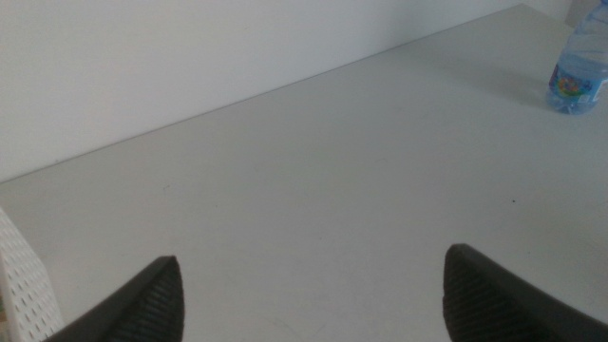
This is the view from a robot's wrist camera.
Input: How far is the dustbin at x=19, y=286 from the end of the gripper fingers? Use cm. Return JSON.
Output: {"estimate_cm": 33.7}
